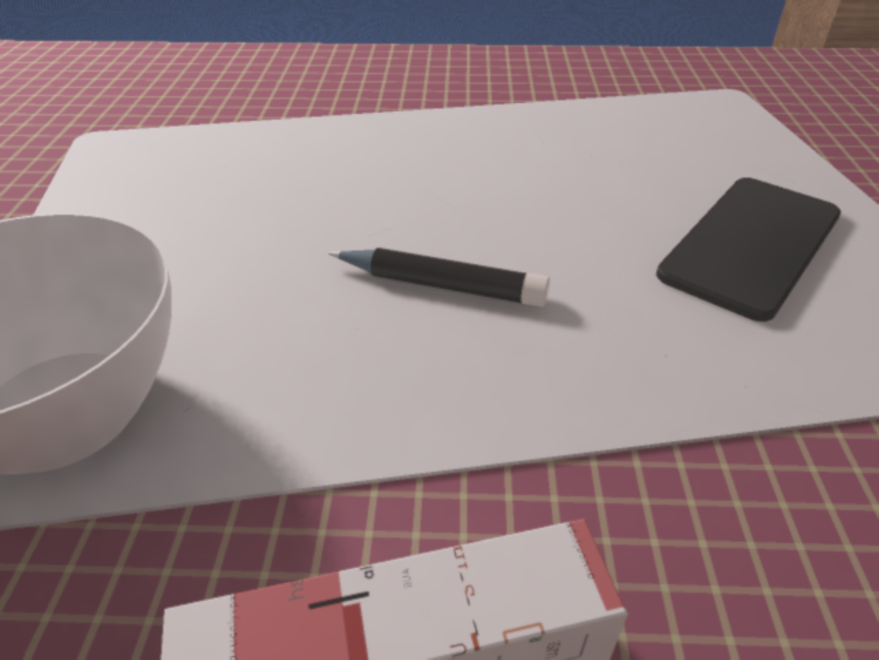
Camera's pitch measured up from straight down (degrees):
48°
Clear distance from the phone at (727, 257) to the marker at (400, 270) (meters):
0.072 m
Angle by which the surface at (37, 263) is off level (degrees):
70°
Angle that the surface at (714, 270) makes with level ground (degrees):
0°
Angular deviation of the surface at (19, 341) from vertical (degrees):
34°
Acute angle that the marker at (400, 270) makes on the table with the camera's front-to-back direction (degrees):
73°
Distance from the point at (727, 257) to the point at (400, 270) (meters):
0.208 m
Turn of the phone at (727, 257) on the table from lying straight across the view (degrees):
51°
